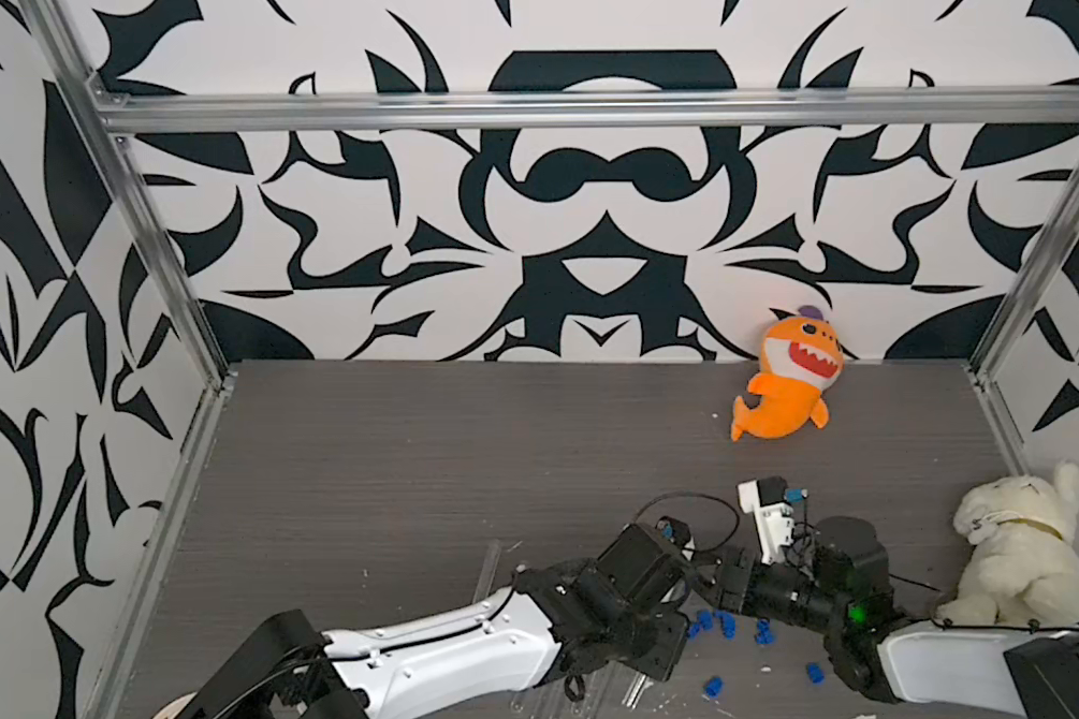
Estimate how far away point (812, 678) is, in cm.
91.9
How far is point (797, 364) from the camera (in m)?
1.14
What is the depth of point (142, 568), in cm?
107.4
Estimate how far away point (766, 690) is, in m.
0.92
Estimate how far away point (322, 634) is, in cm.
49.5
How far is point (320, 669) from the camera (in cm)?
48.9
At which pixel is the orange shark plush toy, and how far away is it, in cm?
(800, 357), 114.2 cm
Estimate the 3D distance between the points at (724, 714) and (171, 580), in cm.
68.7
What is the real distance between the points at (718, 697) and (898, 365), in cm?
64.4
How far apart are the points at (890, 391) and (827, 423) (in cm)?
15.8
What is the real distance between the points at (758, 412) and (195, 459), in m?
0.82
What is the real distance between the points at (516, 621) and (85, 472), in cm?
66.1
